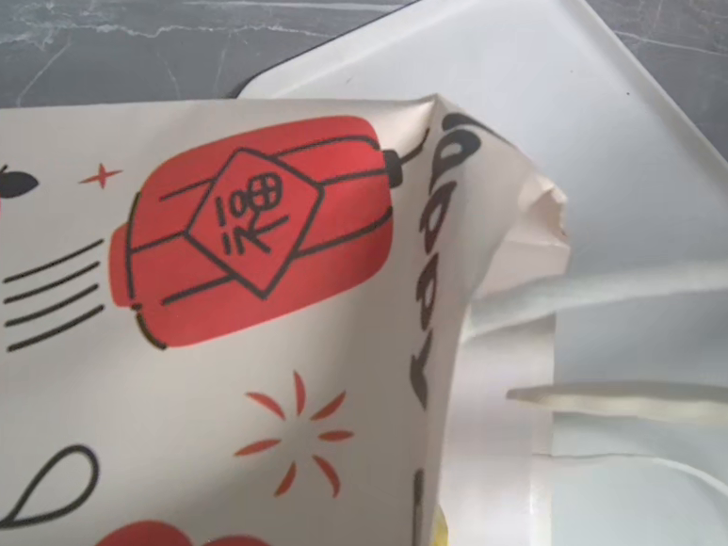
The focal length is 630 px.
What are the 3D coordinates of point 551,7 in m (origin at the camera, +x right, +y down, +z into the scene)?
(0.114, -0.151, 0.367)

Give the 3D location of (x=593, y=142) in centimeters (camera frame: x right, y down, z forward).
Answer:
(12.6, -6.7, 33.4)

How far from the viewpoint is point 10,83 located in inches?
13.17

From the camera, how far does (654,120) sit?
341 mm

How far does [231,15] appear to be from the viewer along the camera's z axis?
0.357 metres

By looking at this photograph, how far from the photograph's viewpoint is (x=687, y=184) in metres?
0.328

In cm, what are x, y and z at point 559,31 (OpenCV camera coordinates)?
(11.7, -13.5, 36.1)

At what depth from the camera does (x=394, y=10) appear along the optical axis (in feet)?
1.194

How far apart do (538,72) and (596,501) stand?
215 millimetres

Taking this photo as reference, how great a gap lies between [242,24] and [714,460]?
1.048 ft

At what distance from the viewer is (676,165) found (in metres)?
0.331

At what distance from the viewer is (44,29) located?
0.348 metres

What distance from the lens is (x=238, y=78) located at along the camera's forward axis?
13.49 inches

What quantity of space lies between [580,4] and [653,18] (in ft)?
0.182

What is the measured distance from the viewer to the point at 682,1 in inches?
14.99
